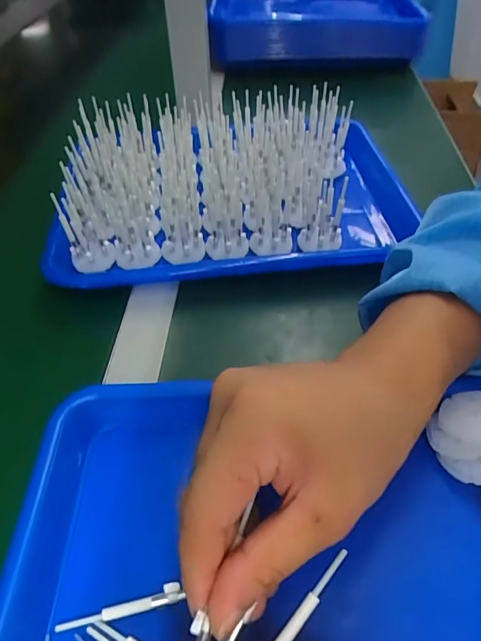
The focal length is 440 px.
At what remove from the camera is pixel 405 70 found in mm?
698

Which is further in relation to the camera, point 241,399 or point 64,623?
point 64,623

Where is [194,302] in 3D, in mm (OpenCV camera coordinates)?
(-38, -15, 373)

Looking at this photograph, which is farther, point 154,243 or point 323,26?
point 323,26

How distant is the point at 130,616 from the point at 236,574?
8.5 centimetres

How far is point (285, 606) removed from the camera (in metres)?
0.181

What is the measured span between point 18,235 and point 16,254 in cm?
2.9

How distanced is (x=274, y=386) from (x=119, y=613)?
0.466ft

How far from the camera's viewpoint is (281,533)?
0.578ft

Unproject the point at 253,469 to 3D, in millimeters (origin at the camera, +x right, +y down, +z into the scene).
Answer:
(5, 56, 167)

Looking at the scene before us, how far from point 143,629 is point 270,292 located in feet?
0.813

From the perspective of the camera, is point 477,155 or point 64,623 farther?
point 477,155

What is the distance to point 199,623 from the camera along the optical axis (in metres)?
0.173

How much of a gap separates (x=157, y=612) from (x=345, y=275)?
0.282m

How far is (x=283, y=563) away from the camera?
0.175 metres

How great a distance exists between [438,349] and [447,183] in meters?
0.593

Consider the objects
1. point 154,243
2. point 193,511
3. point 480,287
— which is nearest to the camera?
point 193,511

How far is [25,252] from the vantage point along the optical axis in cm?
70.4

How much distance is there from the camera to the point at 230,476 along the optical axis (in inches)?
6.55

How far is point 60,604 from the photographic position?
0.725 feet

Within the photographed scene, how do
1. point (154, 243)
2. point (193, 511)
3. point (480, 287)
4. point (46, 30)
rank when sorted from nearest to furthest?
point (193, 511)
point (480, 287)
point (154, 243)
point (46, 30)

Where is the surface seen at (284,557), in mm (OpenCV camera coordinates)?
(17, 93, 175)

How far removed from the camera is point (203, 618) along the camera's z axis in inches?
6.85
